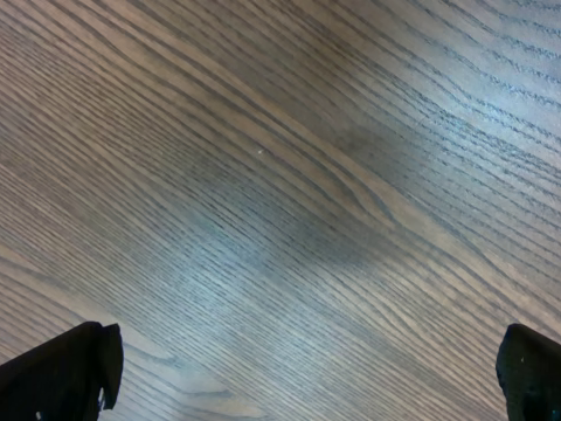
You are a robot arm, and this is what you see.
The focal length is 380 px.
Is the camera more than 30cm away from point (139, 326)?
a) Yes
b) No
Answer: b) No
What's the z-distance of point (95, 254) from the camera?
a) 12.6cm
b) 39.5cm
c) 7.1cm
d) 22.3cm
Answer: d) 22.3cm
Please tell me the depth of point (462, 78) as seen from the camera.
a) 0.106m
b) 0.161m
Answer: b) 0.161m
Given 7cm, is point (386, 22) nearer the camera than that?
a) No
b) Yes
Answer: a) No
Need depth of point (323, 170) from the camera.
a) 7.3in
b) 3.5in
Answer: a) 7.3in
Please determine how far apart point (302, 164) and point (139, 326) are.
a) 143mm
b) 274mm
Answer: a) 143mm
